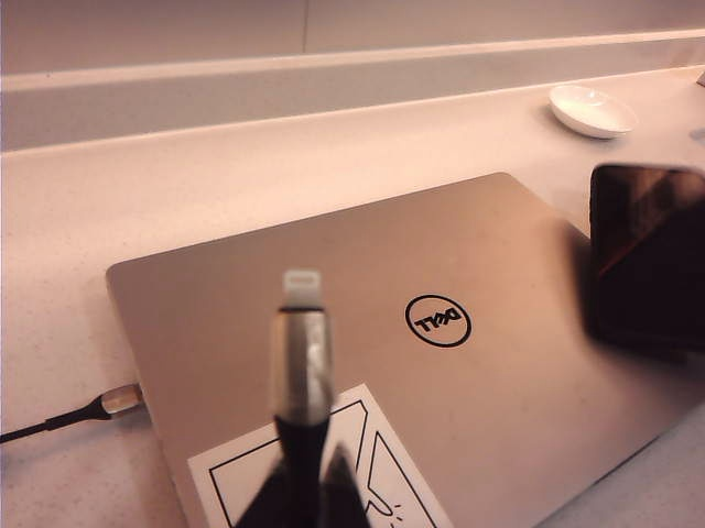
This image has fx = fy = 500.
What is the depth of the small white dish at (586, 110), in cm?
53.9
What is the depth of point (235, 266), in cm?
30.3
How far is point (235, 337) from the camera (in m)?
0.267
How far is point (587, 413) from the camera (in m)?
0.270
